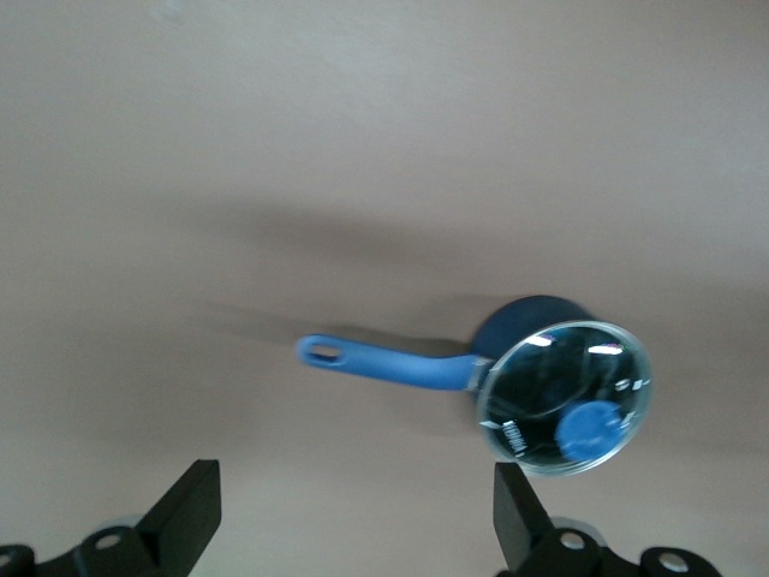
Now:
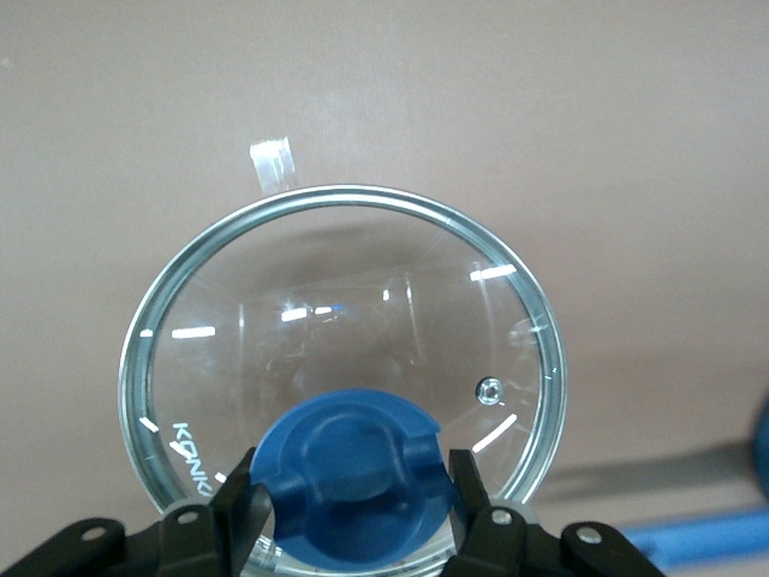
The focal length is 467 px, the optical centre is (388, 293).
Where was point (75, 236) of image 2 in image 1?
out of view
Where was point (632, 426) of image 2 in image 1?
[389, 304]
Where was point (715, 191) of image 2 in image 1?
[492, 150]
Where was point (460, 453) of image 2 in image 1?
on the gripper
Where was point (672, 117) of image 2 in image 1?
[475, 83]
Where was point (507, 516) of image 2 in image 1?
on the gripper
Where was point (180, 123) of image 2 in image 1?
out of view
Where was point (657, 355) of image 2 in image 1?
[420, 257]
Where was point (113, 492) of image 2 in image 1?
out of view
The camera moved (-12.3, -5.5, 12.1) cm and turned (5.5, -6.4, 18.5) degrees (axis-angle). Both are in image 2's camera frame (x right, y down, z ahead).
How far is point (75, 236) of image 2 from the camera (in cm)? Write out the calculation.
Same point in image 1: out of view, so can't triangulate
Depth by eye ≈ 29.2 cm
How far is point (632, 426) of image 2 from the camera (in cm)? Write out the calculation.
Same point in image 1: (389, 304)
Lens distortion: small
Corrected for the turn = (389, 304) rotated by (-5.5, 6.4, -18.5) degrees = (451, 339)
Parallax in x = 451 - 632 = -181 px
Pixels from centre = 451 - 388 = 63 px
Depth = (focal length × move right - pixels from centre × move ahead) / parallax = (467 × (-12.3) - 63 × 12.1) / (-181) = (-5744.1 - 762.3) / (-181) = -6506.4 / (-181) = 35.9 cm
